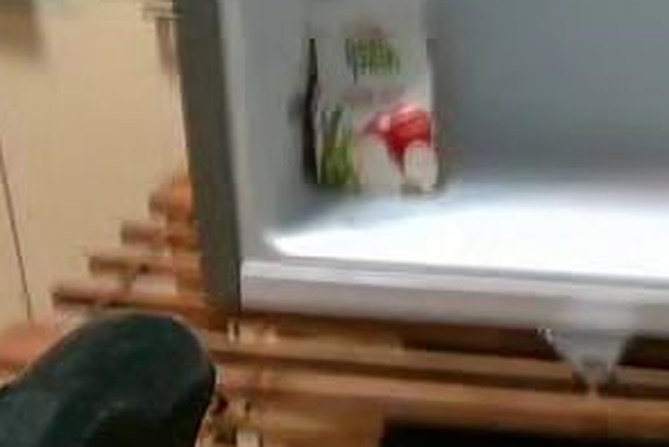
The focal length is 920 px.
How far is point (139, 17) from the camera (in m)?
0.880
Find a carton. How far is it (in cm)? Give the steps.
Pixel: (373, 89)
Opposite edges: (305, 95), (431, 87)
Size in pixels = √((431 - 305)² + (95 - 87)²) = 126 px
Physical size ≈ 7.4 cm
Depth = focal length · physical size / size in pixels = 920 · 7.4 / 126 = 54.0 cm
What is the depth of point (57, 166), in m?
0.951
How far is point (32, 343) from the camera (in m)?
0.443
